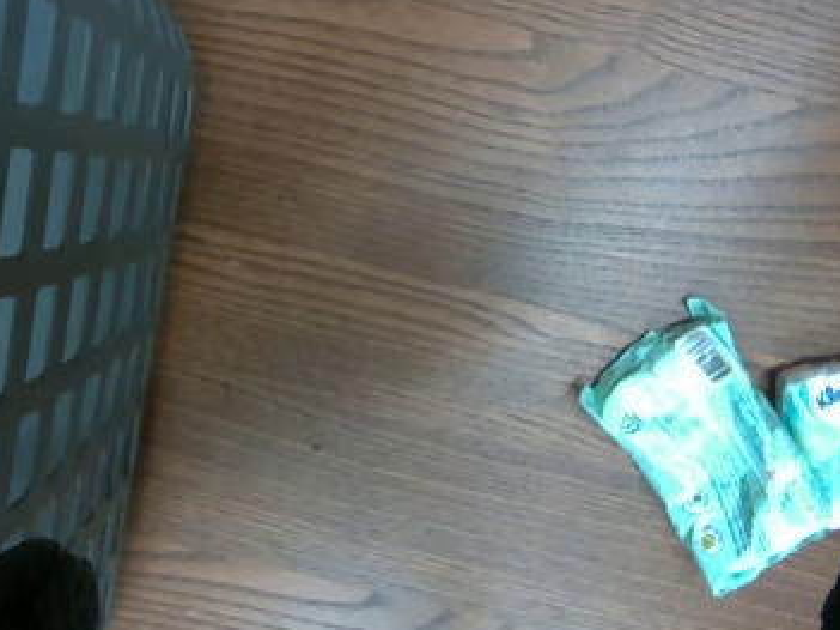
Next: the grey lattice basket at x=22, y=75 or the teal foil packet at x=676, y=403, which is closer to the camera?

grey lattice basket

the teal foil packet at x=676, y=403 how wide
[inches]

2.6

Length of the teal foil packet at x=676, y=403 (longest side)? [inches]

4.6

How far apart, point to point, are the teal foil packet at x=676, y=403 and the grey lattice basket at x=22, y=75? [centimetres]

28.7

